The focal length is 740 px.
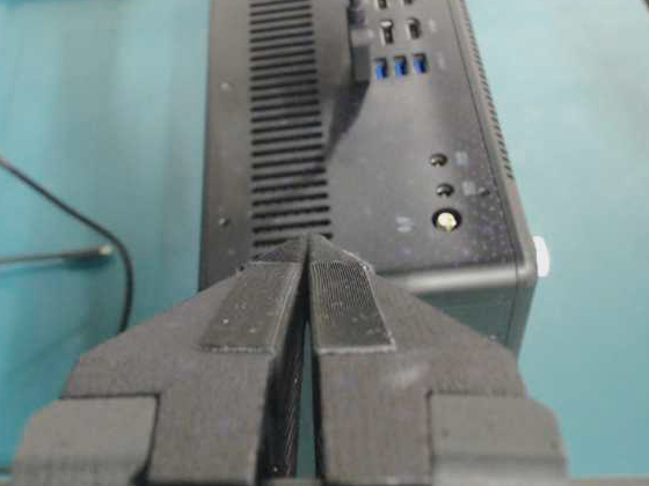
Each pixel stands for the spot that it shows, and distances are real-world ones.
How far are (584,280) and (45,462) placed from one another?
0.440m

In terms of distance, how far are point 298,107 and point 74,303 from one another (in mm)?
260

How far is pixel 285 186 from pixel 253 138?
0.096ft

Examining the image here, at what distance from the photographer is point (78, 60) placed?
0.637 meters

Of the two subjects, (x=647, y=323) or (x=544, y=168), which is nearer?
(x=647, y=323)

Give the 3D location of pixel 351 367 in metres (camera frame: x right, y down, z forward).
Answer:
(0.003, 0.015, 0.087)

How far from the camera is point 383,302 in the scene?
0.109m

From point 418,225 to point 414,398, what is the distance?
7.22 inches

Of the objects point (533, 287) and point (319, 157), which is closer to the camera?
point (533, 287)

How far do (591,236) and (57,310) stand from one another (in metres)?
0.356

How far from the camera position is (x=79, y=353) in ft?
1.526

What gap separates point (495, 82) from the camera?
1.914 feet

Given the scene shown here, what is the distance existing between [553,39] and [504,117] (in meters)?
0.102

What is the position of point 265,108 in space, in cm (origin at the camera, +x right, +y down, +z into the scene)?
(-2.4, -5.6, 30.3)

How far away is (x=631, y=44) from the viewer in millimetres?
597

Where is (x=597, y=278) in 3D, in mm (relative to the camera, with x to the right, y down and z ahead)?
(174, 22, 469)

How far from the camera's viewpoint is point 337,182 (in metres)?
0.276

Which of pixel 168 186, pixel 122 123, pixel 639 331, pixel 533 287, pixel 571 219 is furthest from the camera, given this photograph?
pixel 122 123

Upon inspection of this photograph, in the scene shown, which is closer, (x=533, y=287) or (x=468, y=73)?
(x=533, y=287)

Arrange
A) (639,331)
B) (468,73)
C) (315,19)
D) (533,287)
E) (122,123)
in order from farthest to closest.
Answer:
1. (122,123)
2. (639,331)
3. (315,19)
4. (468,73)
5. (533,287)

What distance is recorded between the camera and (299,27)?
0.330m

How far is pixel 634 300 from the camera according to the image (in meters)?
0.457

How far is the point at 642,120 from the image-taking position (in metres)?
0.546
